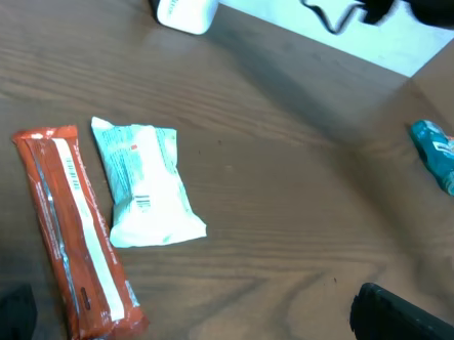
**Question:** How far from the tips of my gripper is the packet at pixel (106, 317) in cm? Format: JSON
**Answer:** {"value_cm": 13.5}

